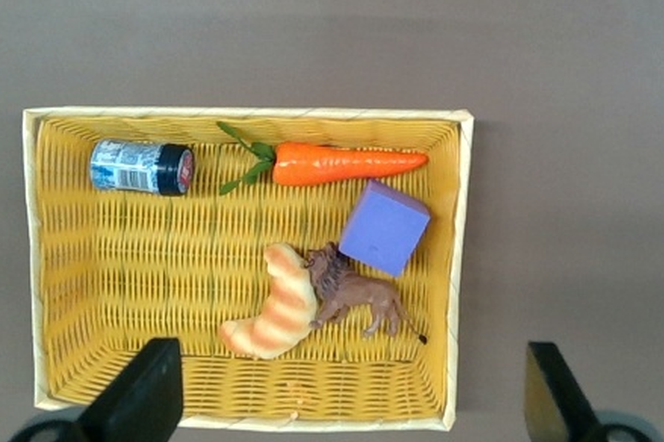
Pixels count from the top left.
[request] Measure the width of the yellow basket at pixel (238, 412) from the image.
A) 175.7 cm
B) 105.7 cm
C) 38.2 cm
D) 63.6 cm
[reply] C
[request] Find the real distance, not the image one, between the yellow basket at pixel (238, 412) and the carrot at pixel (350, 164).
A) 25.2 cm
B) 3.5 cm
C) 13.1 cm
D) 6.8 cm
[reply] A
